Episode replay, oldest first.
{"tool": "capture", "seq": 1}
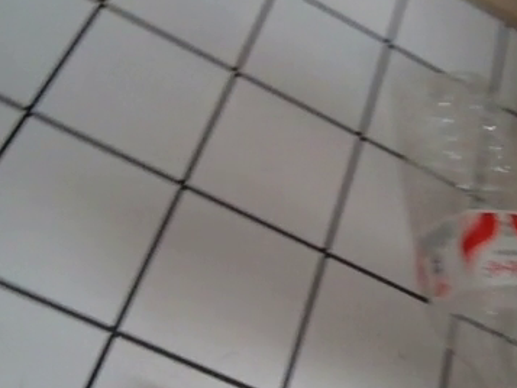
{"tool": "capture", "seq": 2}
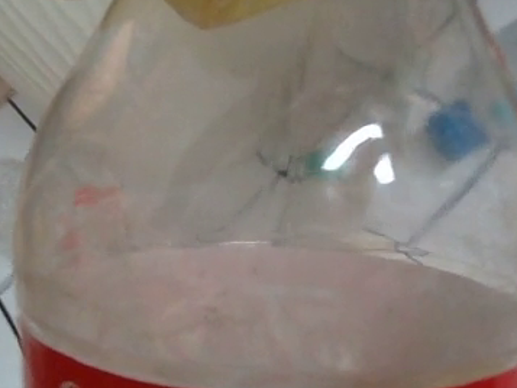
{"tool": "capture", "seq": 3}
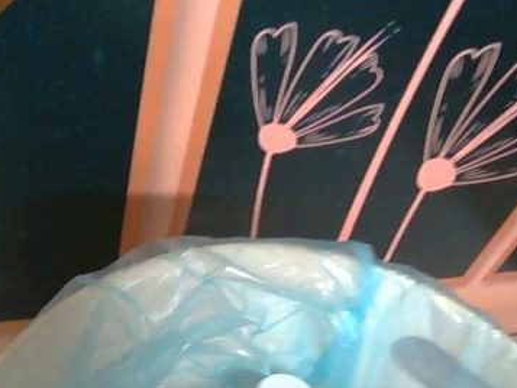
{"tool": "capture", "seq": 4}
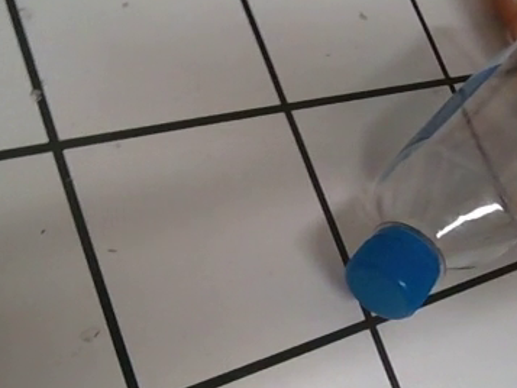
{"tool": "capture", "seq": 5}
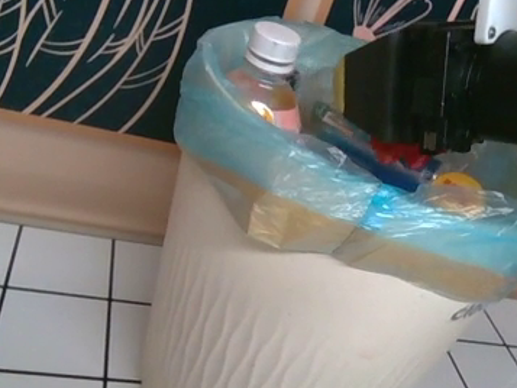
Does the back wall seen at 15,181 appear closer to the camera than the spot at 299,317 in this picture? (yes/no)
no

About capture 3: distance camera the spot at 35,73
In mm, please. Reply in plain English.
The spot at 35,73 sits about 288 mm away.

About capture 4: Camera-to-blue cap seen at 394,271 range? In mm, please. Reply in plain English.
Depth: 199 mm.

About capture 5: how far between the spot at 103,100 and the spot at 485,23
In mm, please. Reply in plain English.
Estimated: 417 mm.

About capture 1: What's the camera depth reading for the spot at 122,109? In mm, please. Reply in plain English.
I'd say 364 mm.

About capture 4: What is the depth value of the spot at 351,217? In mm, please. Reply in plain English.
Its depth is about 248 mm.

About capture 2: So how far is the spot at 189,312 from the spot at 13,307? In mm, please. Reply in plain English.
About 373 mm apart.

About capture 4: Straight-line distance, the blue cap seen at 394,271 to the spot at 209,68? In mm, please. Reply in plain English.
approx 117 mm

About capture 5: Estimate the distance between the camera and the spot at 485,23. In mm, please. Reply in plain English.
Depth: 291 mm.

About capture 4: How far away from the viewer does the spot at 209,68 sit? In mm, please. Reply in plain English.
Maybe 250 mm.

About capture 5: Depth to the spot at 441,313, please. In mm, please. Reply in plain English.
327 mm.

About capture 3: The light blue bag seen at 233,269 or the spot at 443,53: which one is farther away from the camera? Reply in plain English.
The more distant is the spot at 443,53.

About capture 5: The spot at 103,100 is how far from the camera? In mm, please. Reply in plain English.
607 mm, roughly.

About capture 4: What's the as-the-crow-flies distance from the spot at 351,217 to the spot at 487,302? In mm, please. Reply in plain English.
Around 77 mm, point to point.

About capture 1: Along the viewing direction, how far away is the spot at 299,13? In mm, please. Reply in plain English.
Around 454 mm.

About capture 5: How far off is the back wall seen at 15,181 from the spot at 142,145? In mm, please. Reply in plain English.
About 149 mm, straight-line.

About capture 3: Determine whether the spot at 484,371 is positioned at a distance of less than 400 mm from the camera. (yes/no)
yes

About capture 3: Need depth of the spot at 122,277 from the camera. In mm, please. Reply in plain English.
Somewhere near 222 mm.

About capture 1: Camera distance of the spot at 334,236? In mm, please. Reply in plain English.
373 mm, roughly.

